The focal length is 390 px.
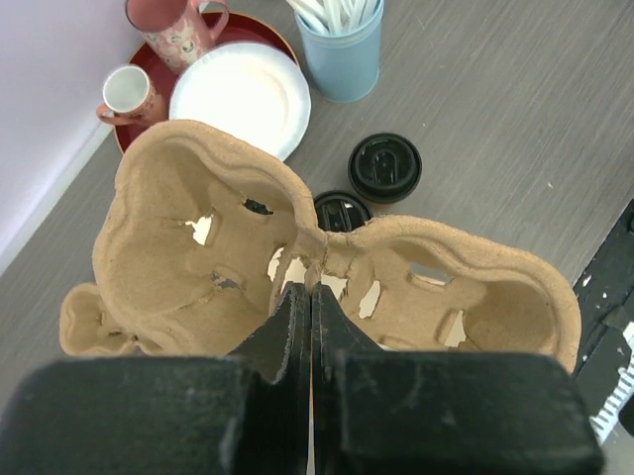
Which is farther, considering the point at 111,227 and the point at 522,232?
the point at 522,232

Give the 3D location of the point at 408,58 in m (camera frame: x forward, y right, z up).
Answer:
(0.587, 0.138, 0.274)

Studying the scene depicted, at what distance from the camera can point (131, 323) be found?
0.602ft

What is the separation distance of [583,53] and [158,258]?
65.4cm

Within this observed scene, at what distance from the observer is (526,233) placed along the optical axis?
533 mm

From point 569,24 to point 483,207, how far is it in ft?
1.00

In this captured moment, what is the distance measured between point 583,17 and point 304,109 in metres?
0.43

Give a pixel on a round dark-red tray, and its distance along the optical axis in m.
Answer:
[259,28], 0.605 m

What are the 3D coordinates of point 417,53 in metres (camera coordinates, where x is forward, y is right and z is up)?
(0.586, 0.151, 0.282)

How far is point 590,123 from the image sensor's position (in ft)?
1.78

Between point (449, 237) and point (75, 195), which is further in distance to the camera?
point (75, 195)

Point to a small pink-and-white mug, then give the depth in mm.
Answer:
[124,91], 543 mm

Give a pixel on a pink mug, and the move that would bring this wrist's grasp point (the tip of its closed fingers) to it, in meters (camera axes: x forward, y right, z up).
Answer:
[176, 22], offset (0.351, -0.180, 0.301)

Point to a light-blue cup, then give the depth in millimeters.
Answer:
[342, 61], 484 millimeters

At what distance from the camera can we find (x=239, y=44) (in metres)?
0.57

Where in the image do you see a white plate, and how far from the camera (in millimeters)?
(241, 94), 589 millimeters

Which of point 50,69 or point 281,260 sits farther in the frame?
point 50,69

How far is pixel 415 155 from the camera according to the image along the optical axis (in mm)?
464

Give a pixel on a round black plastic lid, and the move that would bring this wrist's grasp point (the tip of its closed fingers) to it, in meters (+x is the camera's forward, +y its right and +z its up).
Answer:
(385, 165), offset (0.313, 0.084, 0.106)

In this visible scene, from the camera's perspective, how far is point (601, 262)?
51.6 centimetres

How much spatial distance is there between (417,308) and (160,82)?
588 millimetres

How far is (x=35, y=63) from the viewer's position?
504 millimetres

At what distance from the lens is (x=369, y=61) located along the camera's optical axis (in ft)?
1.68
